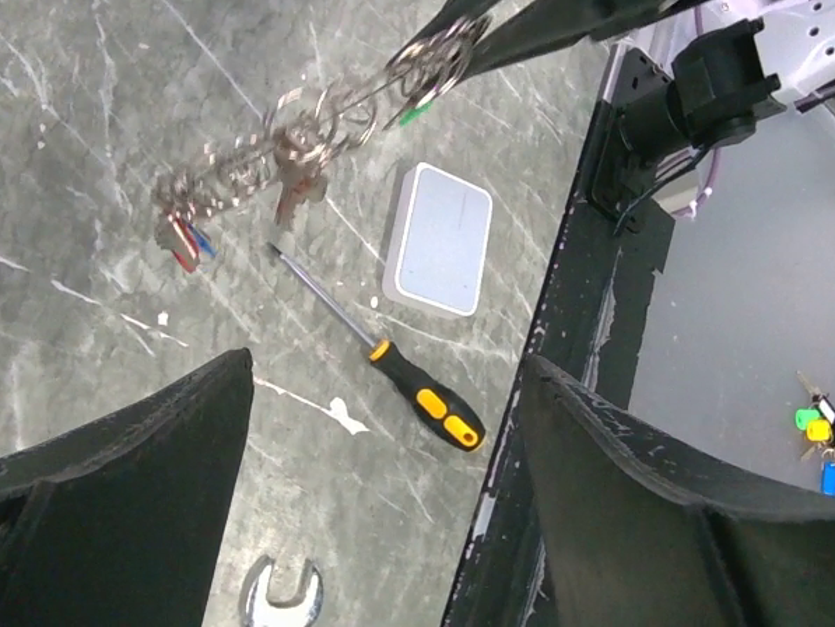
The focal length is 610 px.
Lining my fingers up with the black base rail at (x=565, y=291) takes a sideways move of 5.5in right.
